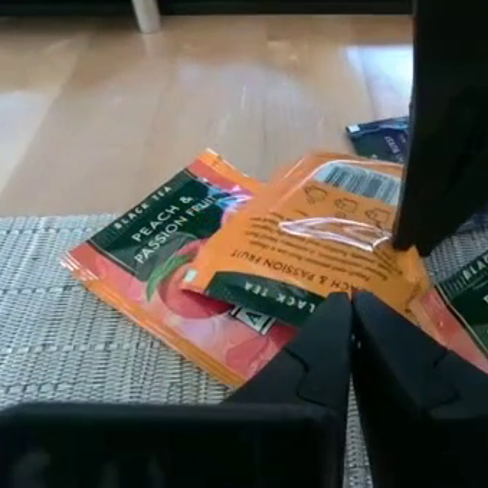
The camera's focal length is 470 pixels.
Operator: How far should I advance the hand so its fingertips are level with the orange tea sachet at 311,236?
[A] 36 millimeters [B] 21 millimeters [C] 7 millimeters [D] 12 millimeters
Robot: A
